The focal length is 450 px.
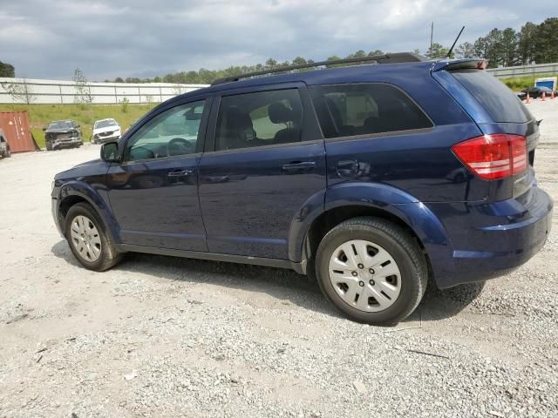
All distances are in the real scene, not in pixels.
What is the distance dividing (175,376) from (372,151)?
6.47ft

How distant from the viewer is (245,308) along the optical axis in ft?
12.4

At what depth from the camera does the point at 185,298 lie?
160 inches

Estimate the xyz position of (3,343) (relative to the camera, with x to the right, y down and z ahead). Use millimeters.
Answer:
(-2175, 1065, 3557)

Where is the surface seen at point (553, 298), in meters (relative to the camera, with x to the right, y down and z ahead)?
(2.12, 0.69, 3.49)

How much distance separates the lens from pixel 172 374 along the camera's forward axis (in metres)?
2.90

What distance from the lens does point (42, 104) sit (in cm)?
5047

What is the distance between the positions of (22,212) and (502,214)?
28.9 ft

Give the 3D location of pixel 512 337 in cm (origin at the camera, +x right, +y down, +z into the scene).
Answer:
(156, 86, 300)

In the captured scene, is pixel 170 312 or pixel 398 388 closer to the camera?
pixel 398 388

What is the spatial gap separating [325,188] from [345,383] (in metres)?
1.34

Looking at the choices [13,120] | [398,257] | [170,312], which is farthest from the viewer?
[13,120]

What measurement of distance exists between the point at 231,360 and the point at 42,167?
16.6 m

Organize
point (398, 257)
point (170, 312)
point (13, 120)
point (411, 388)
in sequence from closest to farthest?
1. point (411, 388)
2. point (398, 257)
3. point (170, 312)
4. point (13, 120)

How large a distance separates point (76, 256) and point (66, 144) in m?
23.9

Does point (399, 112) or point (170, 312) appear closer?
point (399, 112)

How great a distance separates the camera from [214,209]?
12.8 feet

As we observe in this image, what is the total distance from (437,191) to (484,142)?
40 centimetres

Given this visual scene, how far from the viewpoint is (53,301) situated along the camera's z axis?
4.32m

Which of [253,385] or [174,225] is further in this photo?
[174,225]

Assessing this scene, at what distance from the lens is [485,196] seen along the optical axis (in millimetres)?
2793

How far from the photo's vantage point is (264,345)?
317 centimetres

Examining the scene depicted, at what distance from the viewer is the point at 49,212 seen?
8.53 m
